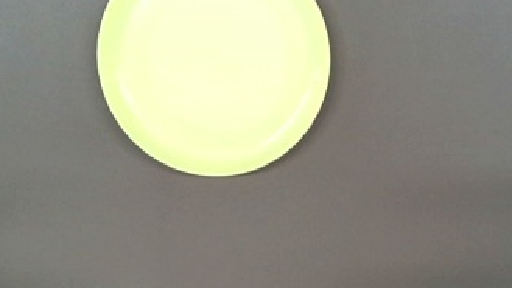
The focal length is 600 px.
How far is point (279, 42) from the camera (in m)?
0.49
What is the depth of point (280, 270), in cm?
53.5
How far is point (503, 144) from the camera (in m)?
0.51
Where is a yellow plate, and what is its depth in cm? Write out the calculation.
Location: (212, 49)
Edges: (98, 56), (329, 56)
Span in pixels = 329 - 98 = 231 px
Actual span ≈ 18.5 cm
Depth = focal length · actual span / span in pixels = 600 · 18.5 / 231 = 48.1 cm
